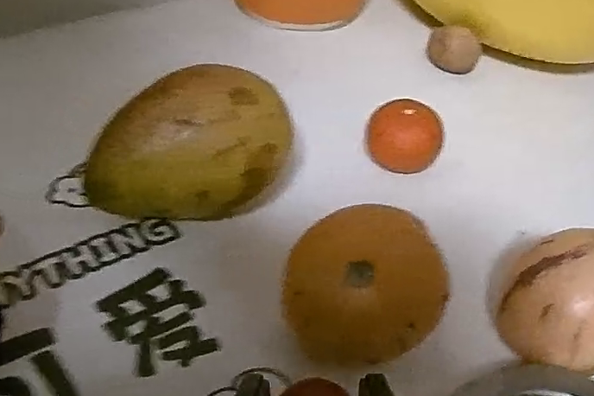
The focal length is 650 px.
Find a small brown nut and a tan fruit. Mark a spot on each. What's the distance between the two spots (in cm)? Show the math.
Small brown nut: pixel (452, 47), depth ≈ 33.2 cm
Tan fruit: pixel (366, 286), depth ≈ 17.4 cm
Difference in the image plane ≈ 13.0 cm
Depth difference = 33.2 - 17.4 = 15.8 cm
Straight-line distance = sqrt(difference in the image plane^2 + depth difference^2) = sqrt(13.0^2 + 15.8^2) = 20.5 cm
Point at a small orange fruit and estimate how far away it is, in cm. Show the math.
Pixel: (404, 134)
Edge pixels: (366, 136), (443, 136)
Size in pixels = 443 - 366 = 77 px
Physical size ≈ 3.2 cm
Depth = focal length * physical size / size in pixels = 650 * 3.2 / 77 = 27.0 cm
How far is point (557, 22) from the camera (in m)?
0.325
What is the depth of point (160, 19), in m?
0.334
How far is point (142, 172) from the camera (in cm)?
19.7
